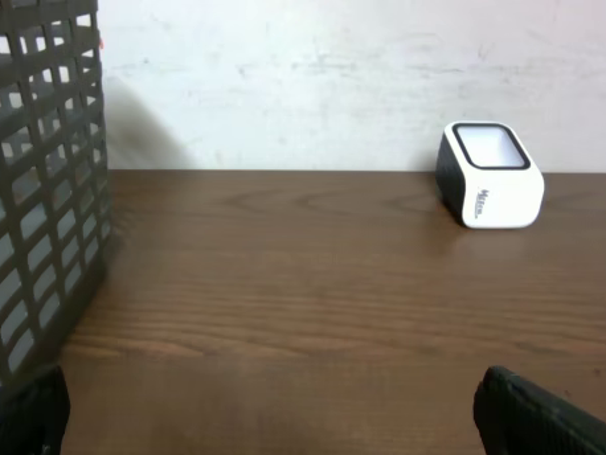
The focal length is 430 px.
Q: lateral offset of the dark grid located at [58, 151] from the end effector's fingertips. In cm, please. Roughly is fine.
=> left: 14
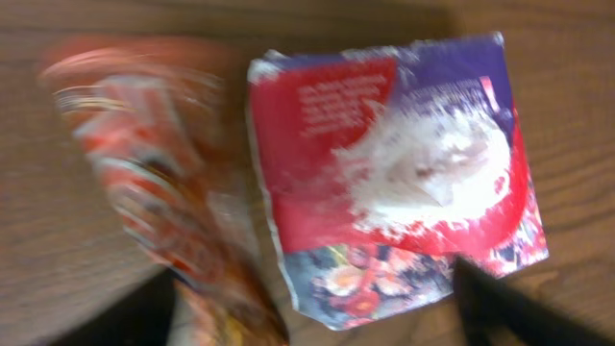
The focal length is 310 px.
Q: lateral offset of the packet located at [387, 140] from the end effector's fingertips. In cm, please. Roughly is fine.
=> right: 4
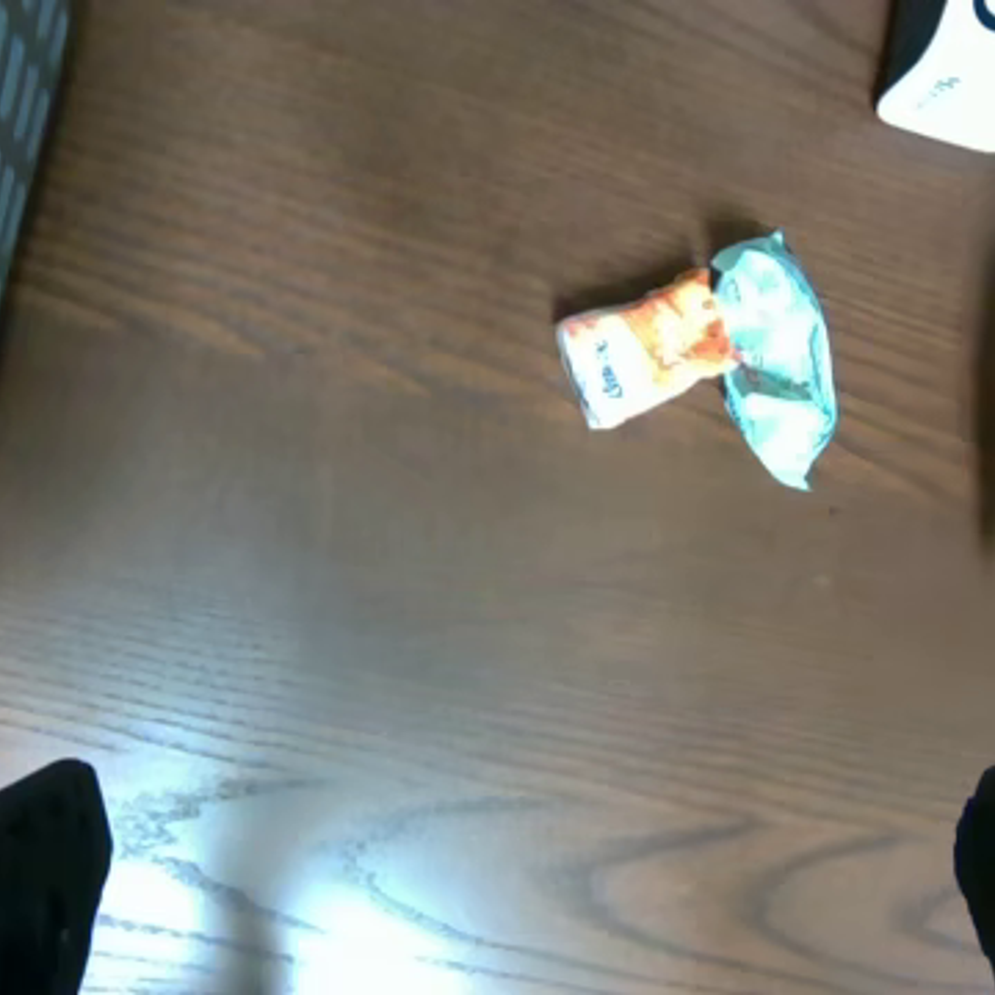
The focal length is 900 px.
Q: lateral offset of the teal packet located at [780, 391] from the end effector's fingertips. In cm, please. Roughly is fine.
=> right: 12
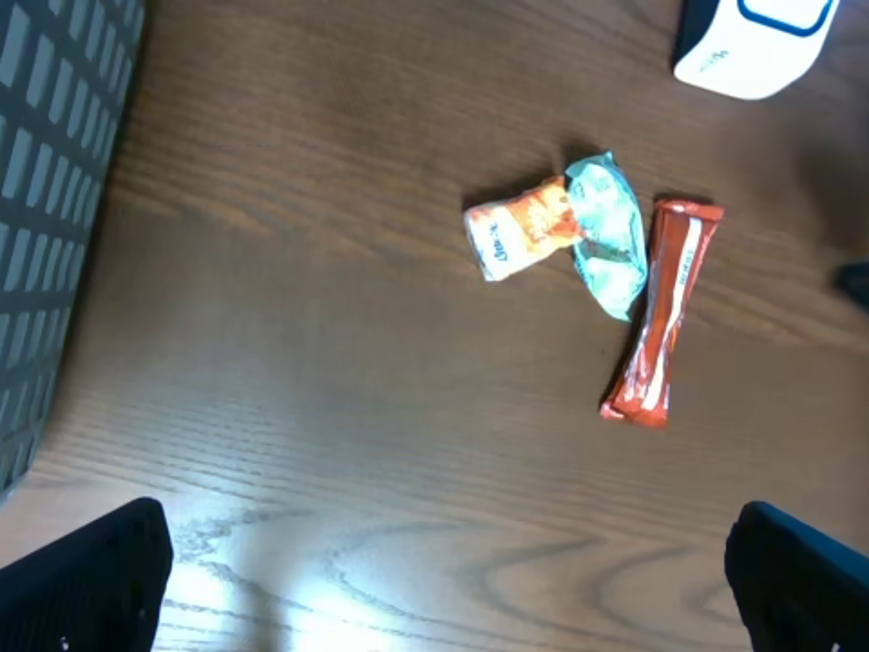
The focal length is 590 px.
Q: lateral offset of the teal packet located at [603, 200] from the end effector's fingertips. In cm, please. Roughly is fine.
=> right: 11
